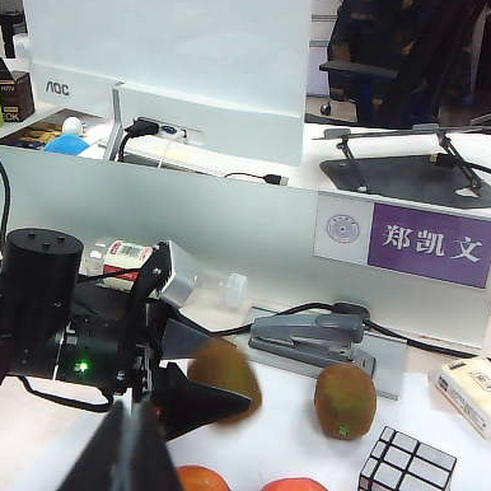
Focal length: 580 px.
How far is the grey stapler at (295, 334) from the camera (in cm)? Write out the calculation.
Real size ≈ 11.1 cm
Opposite edges: (252, 327), (356, 344)
Size in the image = √((356 - 252)² + (344 - 327)²) = 105 px
Distance from the camera = focal length × real size / size in the image = 580 × 11.1 / 105 = 61.3 cm
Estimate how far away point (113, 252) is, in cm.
73.5
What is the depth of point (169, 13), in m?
0.801
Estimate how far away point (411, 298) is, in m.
0.650
